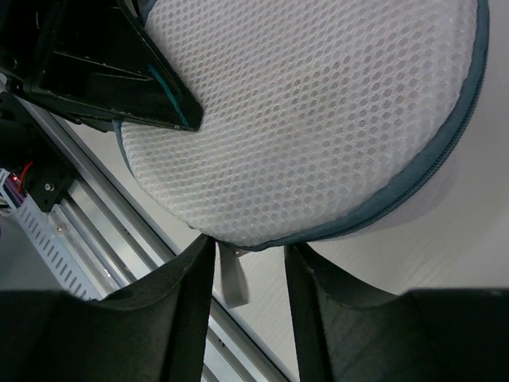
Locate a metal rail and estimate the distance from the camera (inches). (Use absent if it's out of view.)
(103, 239), 14.3 inches
